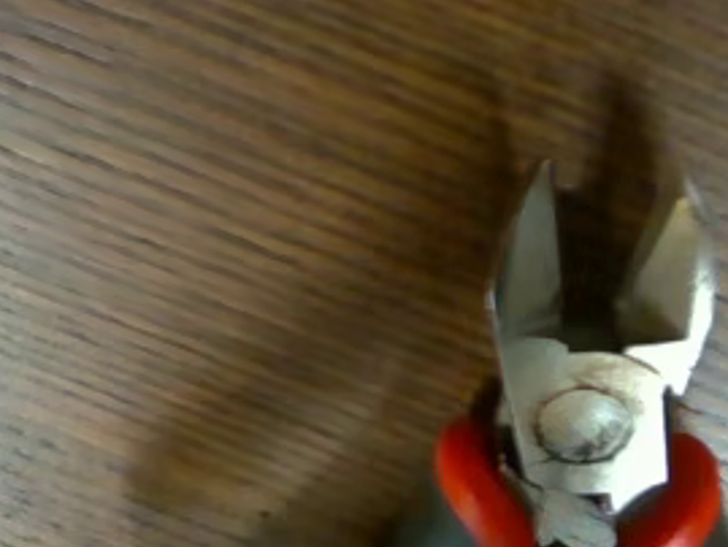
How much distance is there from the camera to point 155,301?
0.086m

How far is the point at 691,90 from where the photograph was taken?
0.235 feet

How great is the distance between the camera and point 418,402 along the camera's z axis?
3.45 inches

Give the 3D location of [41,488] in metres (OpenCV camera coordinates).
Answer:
(-0.037, 0.025, 0.099)

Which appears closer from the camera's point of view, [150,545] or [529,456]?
[529,456]

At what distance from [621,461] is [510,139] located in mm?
29

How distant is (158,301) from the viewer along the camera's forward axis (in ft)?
0.281

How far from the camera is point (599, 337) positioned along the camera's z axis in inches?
3.00

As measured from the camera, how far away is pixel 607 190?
0.076 metres

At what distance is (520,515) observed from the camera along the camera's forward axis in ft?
0.270

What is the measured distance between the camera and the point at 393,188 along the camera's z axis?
78 mm

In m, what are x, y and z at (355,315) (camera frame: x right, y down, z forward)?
(-0.001, 0.004, 0.084)

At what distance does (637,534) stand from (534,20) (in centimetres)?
4.5

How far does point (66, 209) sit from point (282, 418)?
1.19 inches

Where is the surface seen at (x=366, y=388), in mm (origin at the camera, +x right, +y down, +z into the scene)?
(0, 11, 88)

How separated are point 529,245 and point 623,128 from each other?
12mm

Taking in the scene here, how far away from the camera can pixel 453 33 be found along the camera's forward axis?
2.80 inches

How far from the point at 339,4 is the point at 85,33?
22 millimetres

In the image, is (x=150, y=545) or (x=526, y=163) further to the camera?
(x=150, y=545)

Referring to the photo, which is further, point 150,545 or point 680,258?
point 150,545

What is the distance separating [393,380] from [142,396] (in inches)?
1.05
